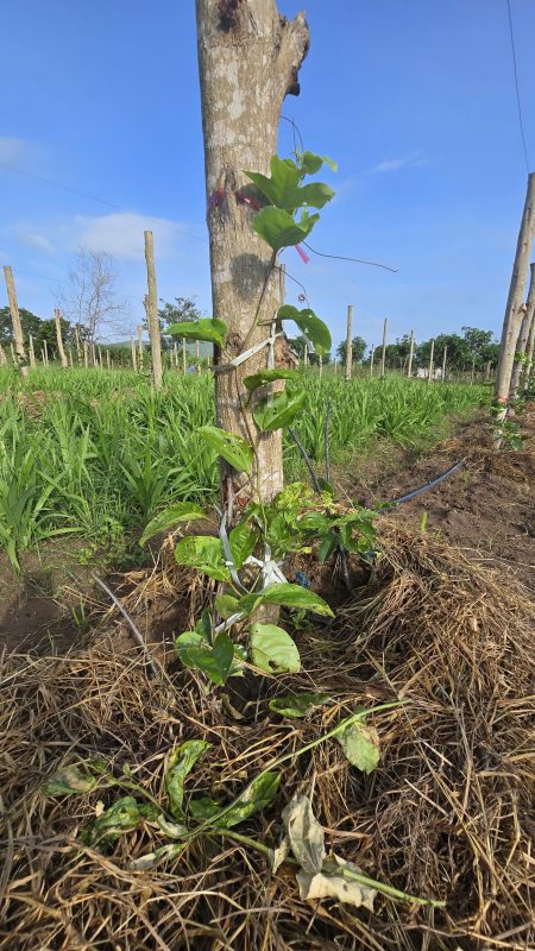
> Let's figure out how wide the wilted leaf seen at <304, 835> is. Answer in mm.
48
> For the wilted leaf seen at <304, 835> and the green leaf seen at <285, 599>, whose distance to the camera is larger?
green leaf
